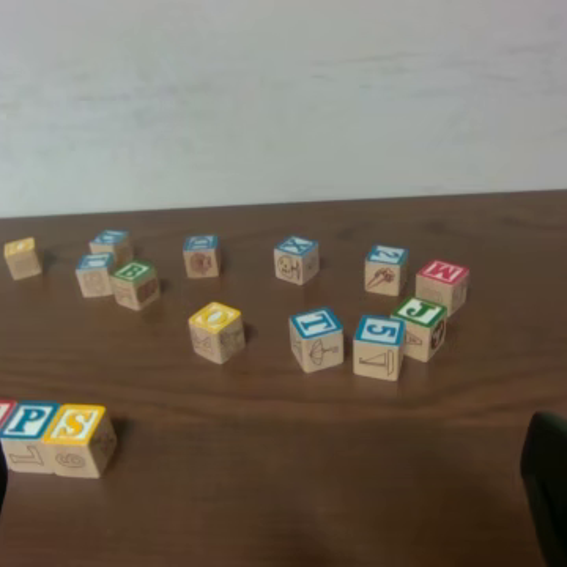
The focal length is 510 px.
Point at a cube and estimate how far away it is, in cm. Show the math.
Location: (81, 441)
Opposite edges: (43, 439), (115, 442)
Size in pixels = √((115 - 43)² + (442 - 439)²) = 72 px
Real size ≈ 4.2 cm
Distance = focal length · real size / size in pixels = 510 · 4.2 / 72 = 29.8 cm
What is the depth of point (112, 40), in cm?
55.3
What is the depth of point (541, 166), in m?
0.573
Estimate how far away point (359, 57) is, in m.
0.537
